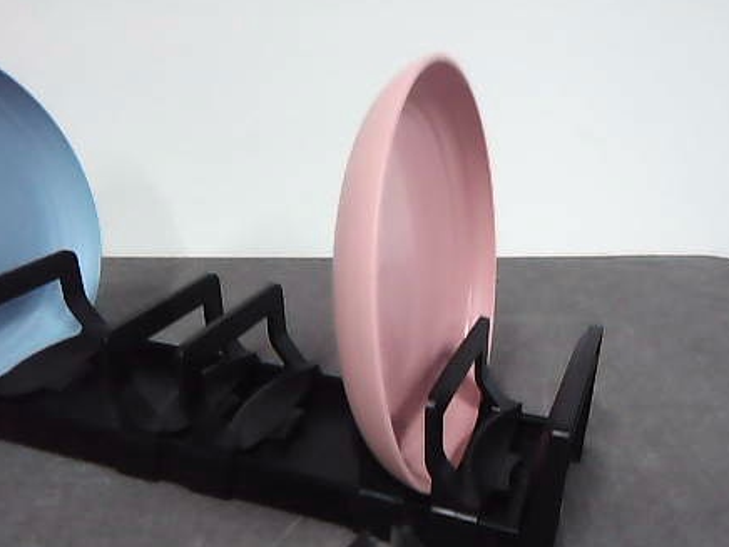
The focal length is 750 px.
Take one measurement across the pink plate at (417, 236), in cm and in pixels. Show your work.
Physical size: about 17.4 cm
Edge pixels: (415, 64), (415, 487)
Size in the image = 487 - 64 = 423 px
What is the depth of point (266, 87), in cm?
66.2
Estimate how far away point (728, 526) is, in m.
0.374
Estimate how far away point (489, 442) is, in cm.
40.0
